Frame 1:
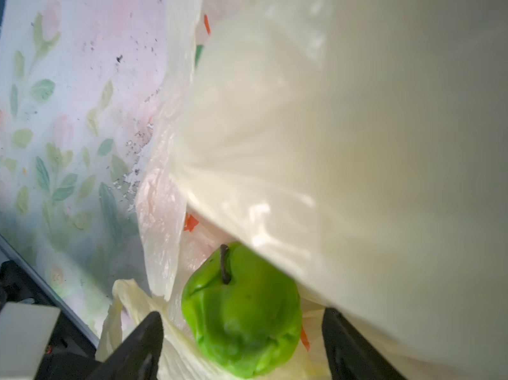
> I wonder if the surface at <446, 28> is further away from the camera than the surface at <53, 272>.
No
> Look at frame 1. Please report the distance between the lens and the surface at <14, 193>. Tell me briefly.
Roughly 283 mm from the viewpoint.
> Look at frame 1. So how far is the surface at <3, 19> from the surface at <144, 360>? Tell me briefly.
Close to 476 mm.
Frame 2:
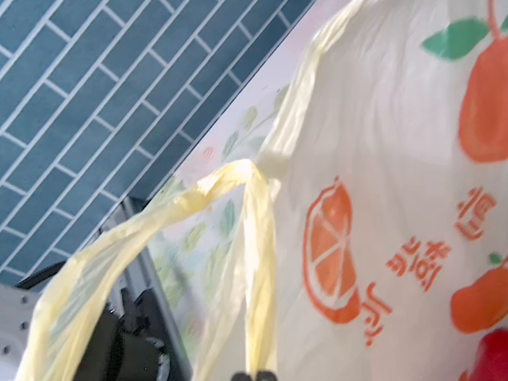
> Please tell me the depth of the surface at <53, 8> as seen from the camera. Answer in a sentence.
It's about 507 mm away.
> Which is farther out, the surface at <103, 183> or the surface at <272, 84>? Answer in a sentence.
The surface at <103, 183> is deeper.
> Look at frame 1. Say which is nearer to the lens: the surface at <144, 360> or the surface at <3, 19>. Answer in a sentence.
I'd say the surface at <144, 360>.
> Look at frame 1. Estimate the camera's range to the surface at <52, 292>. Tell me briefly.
Somewhere near 259 mm.
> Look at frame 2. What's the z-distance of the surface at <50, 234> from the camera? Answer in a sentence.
The depth is 660 mm.
